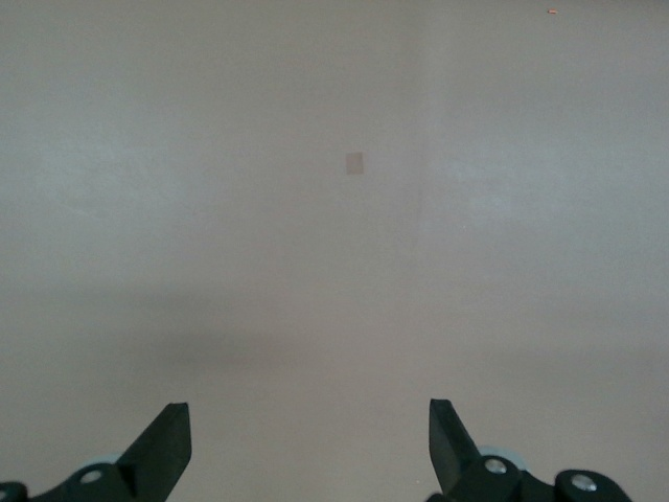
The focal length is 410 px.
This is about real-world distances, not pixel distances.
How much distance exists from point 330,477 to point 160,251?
1.363 feet

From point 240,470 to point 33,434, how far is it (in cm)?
31.1

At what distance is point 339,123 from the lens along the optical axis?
1.834 feet

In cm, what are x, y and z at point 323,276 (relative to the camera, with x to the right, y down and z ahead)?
(-2.0, 3.0, 57.6)

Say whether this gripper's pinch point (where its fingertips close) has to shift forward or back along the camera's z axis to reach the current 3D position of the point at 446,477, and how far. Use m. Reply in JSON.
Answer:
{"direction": "back", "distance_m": 0.036}

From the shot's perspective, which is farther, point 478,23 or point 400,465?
point 400,465

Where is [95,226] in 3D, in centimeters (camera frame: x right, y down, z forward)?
(-34.4, -4.1, 57.1)

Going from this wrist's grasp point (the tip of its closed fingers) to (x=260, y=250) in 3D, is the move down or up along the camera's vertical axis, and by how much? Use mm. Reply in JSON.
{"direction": "up", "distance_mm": 69}

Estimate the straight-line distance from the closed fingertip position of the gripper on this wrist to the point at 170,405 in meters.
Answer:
0.056

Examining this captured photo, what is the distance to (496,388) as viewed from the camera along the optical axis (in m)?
0.590

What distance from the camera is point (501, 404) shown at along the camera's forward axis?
592mm

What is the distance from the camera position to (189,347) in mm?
585

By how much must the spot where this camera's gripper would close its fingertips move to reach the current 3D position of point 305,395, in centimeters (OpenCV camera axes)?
(-3.6, 14.3, 42.7)

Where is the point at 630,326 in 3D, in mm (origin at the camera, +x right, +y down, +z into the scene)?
(425, 103, 582)

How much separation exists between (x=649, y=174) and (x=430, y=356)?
40.1cm

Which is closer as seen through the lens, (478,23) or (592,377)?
(478,23)

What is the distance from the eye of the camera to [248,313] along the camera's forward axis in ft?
1.906

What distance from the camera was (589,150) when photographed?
562mm

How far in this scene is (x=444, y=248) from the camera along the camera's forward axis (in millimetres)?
573

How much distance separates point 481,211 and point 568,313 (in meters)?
0.195

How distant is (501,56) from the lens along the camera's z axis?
1.809 feet

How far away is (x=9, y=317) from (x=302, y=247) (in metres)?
0.437

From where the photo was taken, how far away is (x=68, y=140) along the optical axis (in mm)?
561

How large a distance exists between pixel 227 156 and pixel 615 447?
70.7cm
